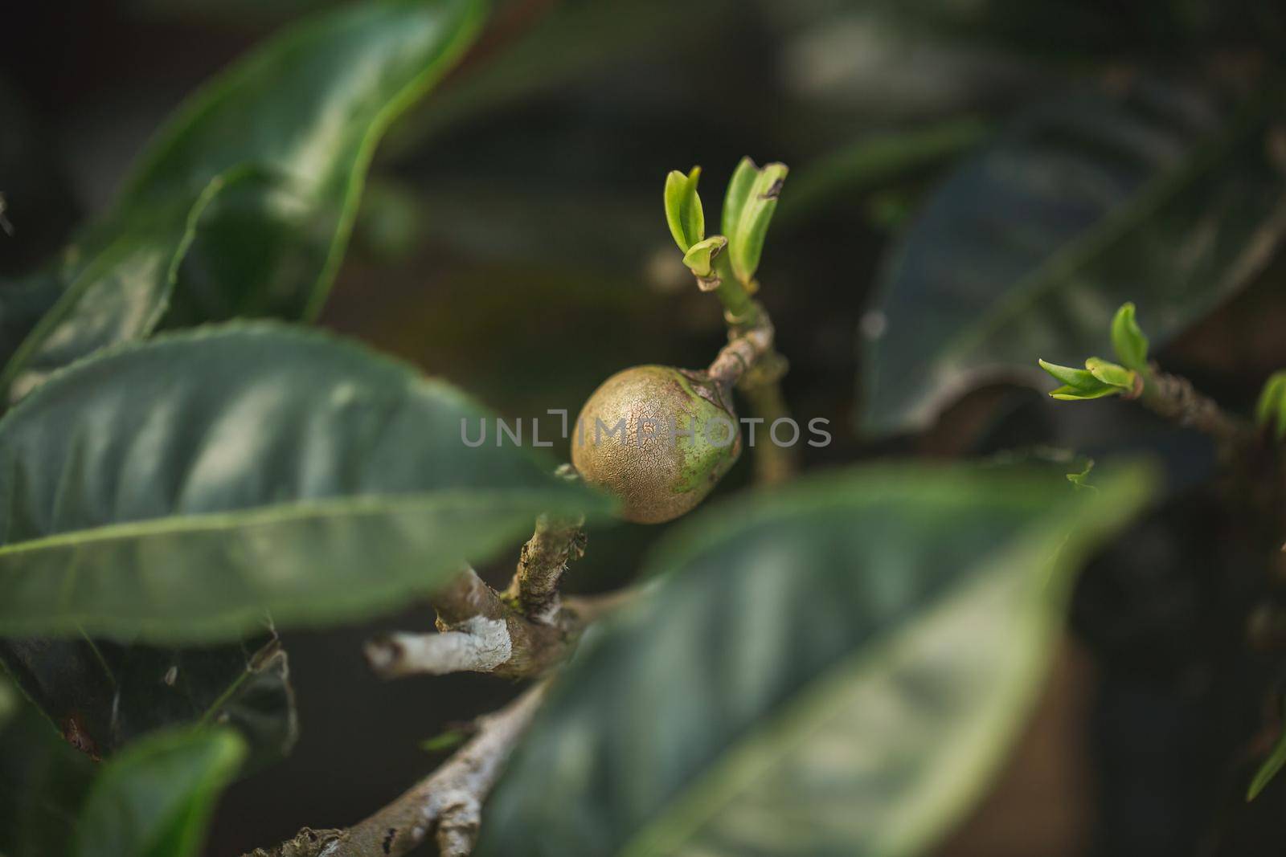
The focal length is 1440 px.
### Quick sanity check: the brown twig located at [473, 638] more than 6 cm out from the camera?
Yep.

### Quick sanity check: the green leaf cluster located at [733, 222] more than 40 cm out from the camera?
Nope.

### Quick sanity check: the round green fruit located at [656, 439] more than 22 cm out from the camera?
Nope.

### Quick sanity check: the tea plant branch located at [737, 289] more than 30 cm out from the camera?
Nope.

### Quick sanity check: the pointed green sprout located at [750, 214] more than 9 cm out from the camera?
Yep.

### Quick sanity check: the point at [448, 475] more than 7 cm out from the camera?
Yep.

